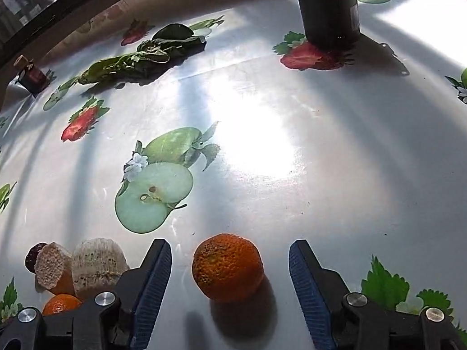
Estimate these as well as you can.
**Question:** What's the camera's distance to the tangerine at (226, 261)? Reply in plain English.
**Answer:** Estimated at 108 millimetres.

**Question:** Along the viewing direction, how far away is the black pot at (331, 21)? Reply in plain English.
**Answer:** It's roughly 208 millimetres from the lens.

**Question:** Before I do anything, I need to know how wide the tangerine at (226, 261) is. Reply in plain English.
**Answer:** It measures about 30 millimetres.

